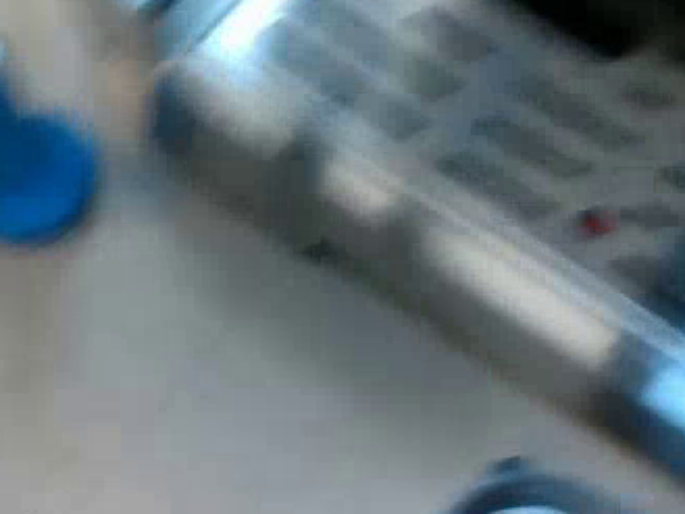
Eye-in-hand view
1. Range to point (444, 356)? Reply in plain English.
Around 417 mm.
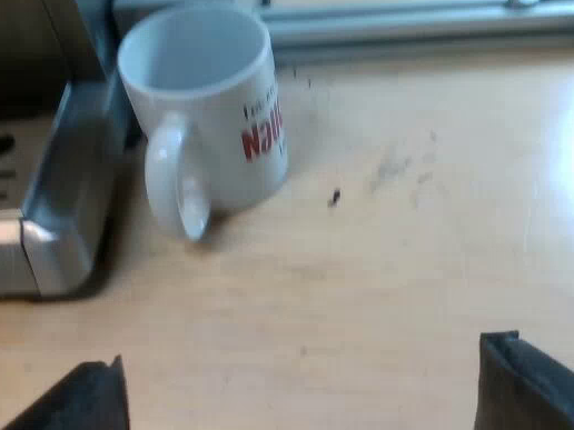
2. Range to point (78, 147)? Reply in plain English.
Around 384 mm.
